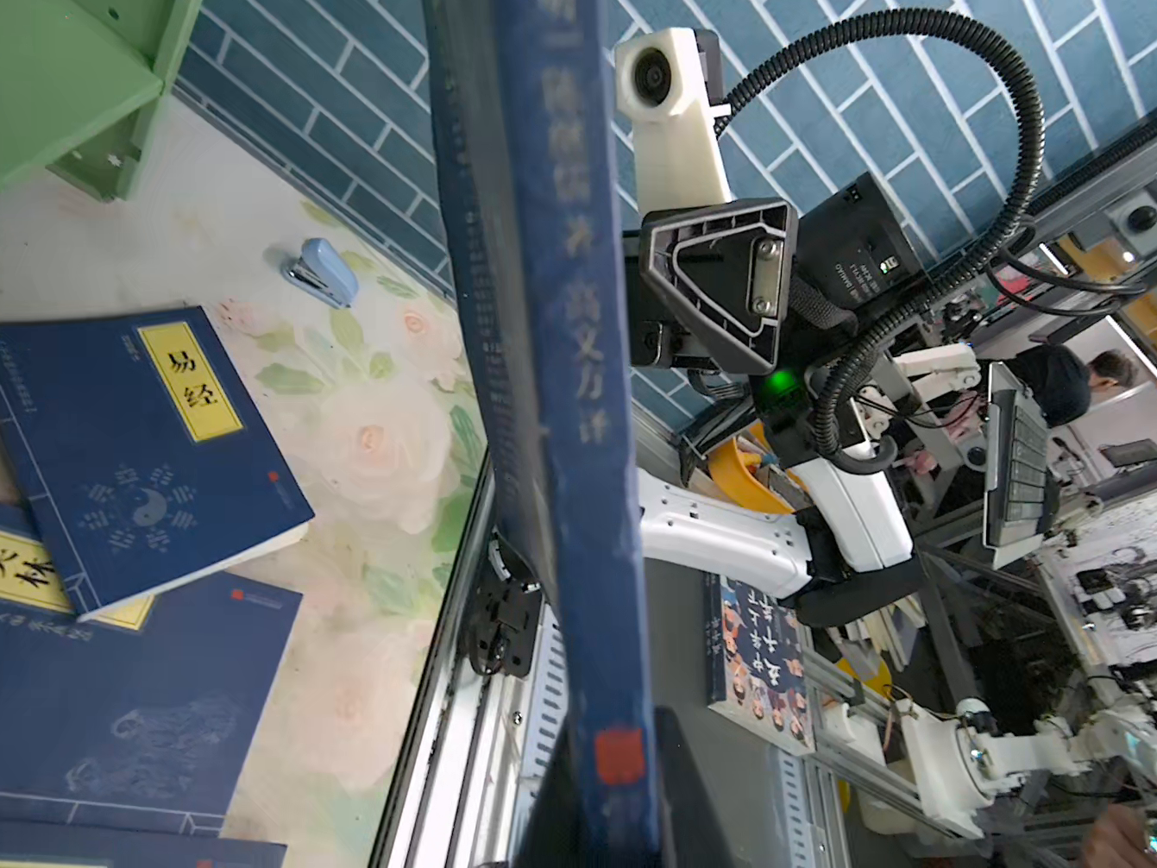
Along its longest axis, the dark blue book at [158, 485] measures 0.18 m.
Going straight from the dark blue book at [158, 485] to the shelved book at [756, 664] covers 0.63 m.
The dark blue book at [158, 485] sits 0.37 m from the camera.
